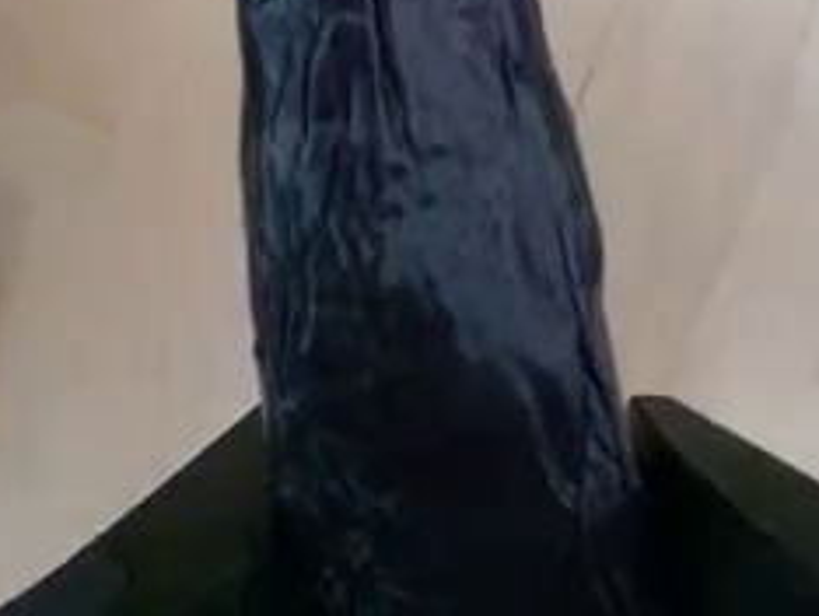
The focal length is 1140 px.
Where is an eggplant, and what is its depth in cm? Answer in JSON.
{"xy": [418, 243], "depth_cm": 8.3}
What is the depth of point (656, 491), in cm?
9.1
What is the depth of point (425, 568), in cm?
8.0
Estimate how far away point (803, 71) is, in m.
0.150
